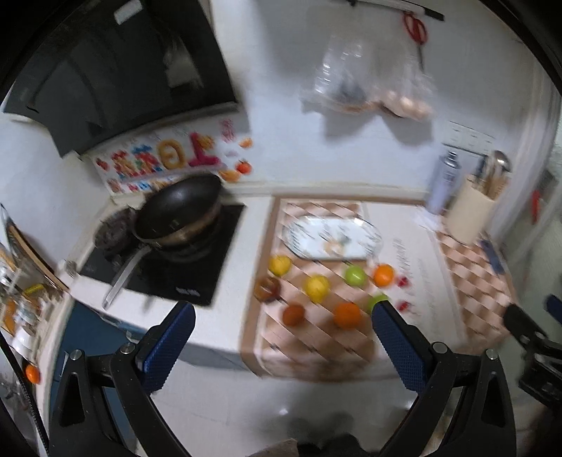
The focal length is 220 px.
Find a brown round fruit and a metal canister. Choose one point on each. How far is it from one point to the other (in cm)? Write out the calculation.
Brown round fruit: at (293, 315), depth ≈ 44.7 cm
Metal canister: at (448, 170), depth ≈ 53.3 cm
Difference in the image plane ≈ 65.4 cm
Depth difference = 53.3 − 44.7 = 8.6 cm
Total distance = √(difference in the image plane² + depth difference²) = √(65.4² + 8.6²) = 66.0 cm
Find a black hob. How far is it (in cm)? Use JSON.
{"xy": [190, 278], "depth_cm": 57.2}
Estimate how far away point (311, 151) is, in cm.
67.2
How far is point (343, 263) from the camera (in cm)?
57.1
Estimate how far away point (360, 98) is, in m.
0.432
